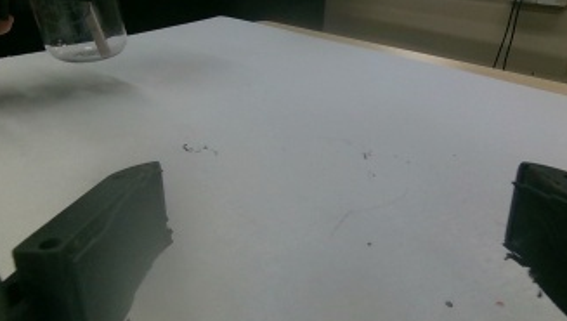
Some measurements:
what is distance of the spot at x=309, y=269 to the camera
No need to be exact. Around 7 inches.
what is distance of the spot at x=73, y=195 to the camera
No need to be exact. Around 9 inches.
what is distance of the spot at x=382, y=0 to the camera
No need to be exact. Around 61 inches.
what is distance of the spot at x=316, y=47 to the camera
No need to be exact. Around 20 inches.
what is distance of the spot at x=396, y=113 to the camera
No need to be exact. Around 13 inches.
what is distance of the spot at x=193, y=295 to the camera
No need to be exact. Around 7 inches.
